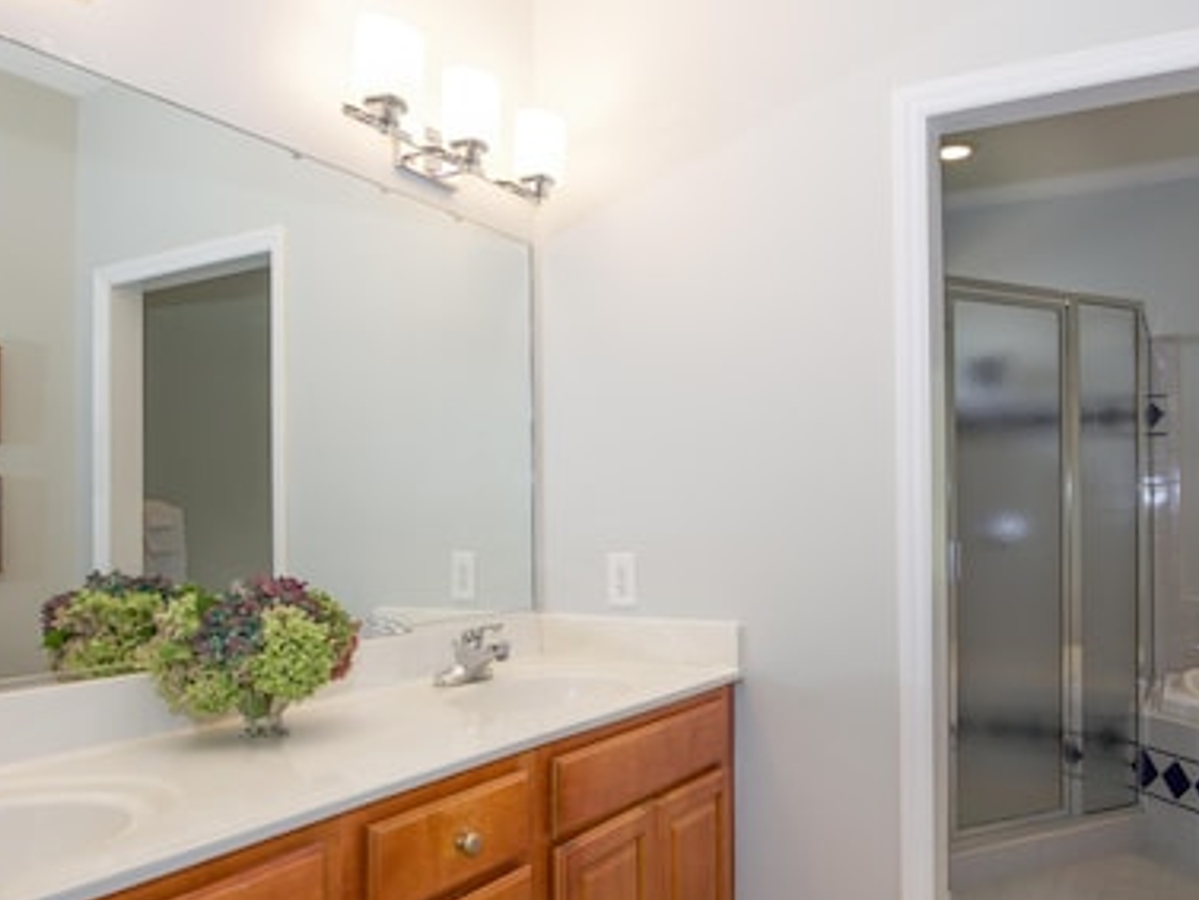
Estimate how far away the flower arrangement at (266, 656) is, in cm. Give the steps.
Endpoints: (146, 649), (357, 649)
Physical size ≈ 31.0 cm
Size in pixels = 357 − 146 = 211 px
Focal length ≈ 930 px
Distance from the camera = focal length × physical size / size in pixels = 930 × 31.0 / 211 = 136.6 cm
